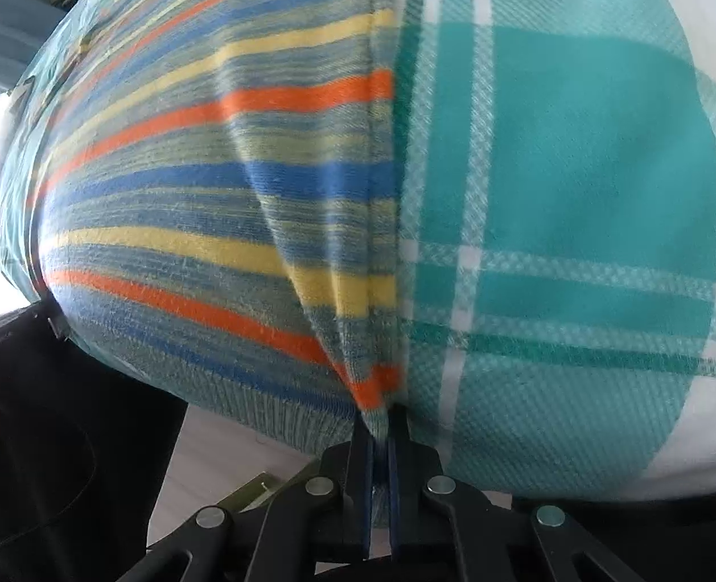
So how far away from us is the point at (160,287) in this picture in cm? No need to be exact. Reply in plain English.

Looking through the camera, the point at (160,287) is about 12 cm away.

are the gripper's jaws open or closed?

closed, or nearly so

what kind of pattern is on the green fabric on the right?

plaid with white lines

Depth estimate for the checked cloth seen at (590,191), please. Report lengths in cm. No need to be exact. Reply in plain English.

The scene depth at the checked cloth seen at (590,191) is 7 cm.

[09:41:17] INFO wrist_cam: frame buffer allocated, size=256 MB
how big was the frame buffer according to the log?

the log says the frame buffer was 256 MB.

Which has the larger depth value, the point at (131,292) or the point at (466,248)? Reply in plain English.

In terms of distance to the camera, between the point at (131,292) and the point at (466,248) the larger belongs to the point at (131,292).

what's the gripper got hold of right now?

the edge of a striped fabric

